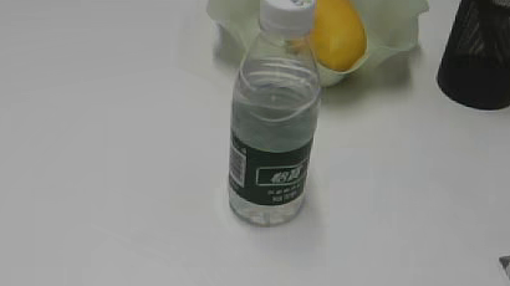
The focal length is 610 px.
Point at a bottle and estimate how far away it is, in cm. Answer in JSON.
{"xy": [274, 111], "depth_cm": 38.4}
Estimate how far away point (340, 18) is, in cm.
56.1
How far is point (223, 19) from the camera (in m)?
0.564
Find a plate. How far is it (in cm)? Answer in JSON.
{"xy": [393, 6], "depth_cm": 60.9}
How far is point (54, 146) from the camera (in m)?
0.504
